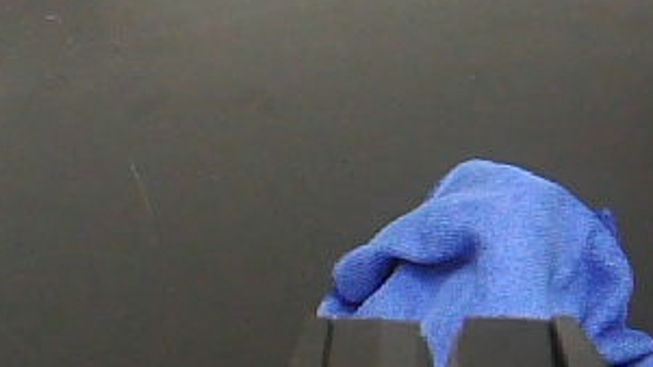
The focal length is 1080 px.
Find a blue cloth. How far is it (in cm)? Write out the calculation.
Position in the image: (500, 242)
Edges: (346, 256), (631, 284)
Apparent size = sqrt((631 - 346)^2 + (284 - 256)^2) = 286 px
Real size: about 8.7 cm
Depth = focal length * real size / apparent size = 1080 * 8.7 / 286 = 32.9 cm
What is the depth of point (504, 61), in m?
0.527
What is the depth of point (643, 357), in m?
0.327
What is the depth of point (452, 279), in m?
0.309
